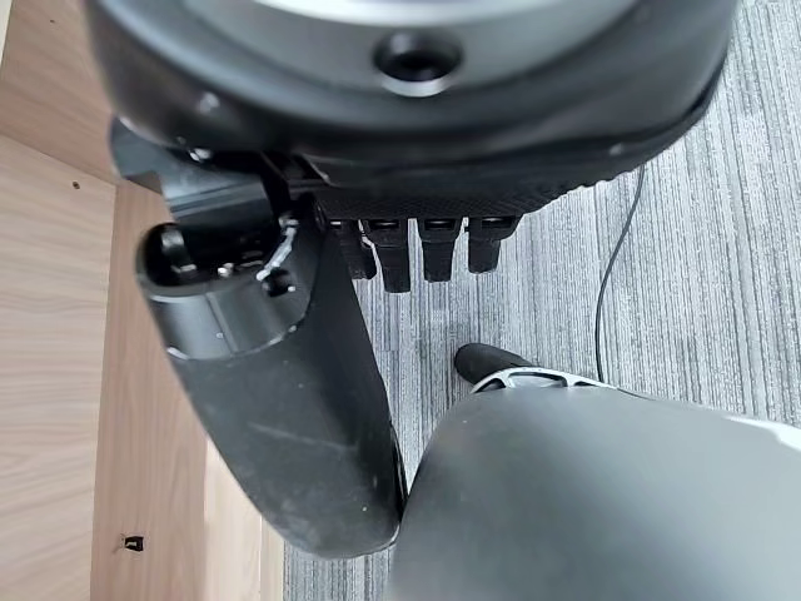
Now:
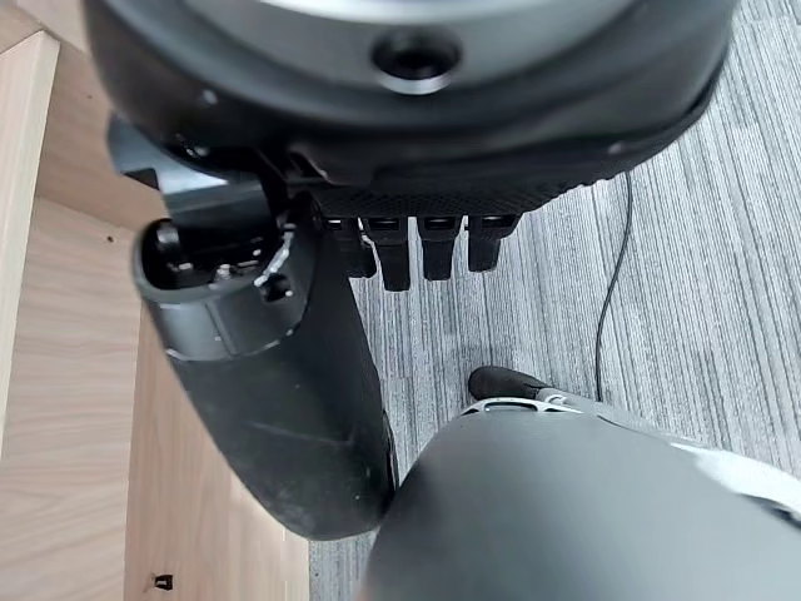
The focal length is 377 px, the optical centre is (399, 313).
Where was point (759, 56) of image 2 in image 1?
[771, 41]
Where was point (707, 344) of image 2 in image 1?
[691, 333]
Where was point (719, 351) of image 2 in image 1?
[701, 340]
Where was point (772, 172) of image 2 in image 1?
[772, 162]
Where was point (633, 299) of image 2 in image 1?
[624, 284]
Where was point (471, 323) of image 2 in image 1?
[460, 299]
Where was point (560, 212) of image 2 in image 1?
hidden
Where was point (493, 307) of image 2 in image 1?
[484, 283]
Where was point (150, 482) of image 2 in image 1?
[121, 444]
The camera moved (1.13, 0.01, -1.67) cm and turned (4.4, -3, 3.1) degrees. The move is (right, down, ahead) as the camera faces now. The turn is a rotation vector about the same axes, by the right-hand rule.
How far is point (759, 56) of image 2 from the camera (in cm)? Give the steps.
In image 1: (771, 41)
Lens distortion: too large to triangulate
Estimated depth ≈ 54.1 cm
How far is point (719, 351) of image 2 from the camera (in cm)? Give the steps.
In image 1: (701, 340)
Lens distortion: small
Corrected for the turn = (701, 340) rotated by (-4.4, 3, -3.1) degrees = (739, 353)
Parallax in x = 739 - 719 = 20 px
Pixels from centre = 739 - 399 = 340 px
Depth = (focal length · move right - pixels from centre · move ahead) / parallax = (377 · 1.13 - 340 · (-1.67)) / 20 = (426.01 - (-567.8)) / 20 = 993.81 / 20 = 49.7 cm
